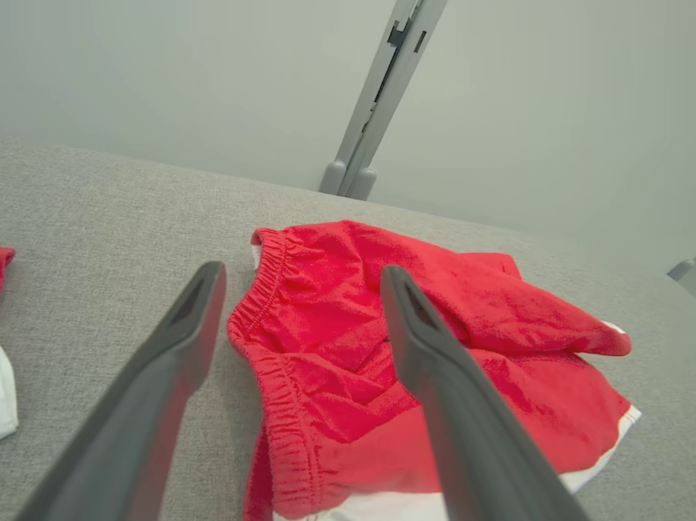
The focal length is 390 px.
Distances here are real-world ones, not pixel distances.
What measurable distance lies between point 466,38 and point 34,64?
0.71 metres

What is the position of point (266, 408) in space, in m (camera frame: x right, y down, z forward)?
(-0.034, 0.063, 0.161)

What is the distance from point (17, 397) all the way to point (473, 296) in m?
0.27

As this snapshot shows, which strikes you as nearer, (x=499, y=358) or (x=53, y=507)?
(x=53, y=507)

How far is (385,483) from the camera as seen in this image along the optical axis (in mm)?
161

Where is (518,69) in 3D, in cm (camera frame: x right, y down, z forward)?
(30.5, -34.6, 73.9)

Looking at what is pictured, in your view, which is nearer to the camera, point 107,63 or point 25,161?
point 25,161

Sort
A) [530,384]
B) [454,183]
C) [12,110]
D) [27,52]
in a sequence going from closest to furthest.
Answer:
[530,384] < [27,52] < [12,110] < [454,183]

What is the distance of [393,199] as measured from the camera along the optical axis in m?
0.88

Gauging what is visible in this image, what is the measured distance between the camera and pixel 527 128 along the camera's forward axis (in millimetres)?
826

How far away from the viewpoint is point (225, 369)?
0.724 ft

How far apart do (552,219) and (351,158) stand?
53.9 centimetres

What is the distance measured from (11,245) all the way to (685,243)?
1.48 meters

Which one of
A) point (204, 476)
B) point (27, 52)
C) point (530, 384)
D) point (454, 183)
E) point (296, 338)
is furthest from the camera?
point (454, 183)

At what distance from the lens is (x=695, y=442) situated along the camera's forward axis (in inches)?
13.56

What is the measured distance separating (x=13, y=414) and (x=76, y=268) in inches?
4.15

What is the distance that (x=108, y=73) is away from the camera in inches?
22.63

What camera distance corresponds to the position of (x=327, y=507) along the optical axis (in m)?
0.15

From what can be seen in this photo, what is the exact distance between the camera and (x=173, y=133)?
66.7cm

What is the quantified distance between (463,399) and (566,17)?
2.752 ft

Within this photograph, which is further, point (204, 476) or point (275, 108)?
point (275, 108)

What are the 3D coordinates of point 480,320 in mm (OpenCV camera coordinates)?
(85, 39, 267)

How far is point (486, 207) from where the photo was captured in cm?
94.6
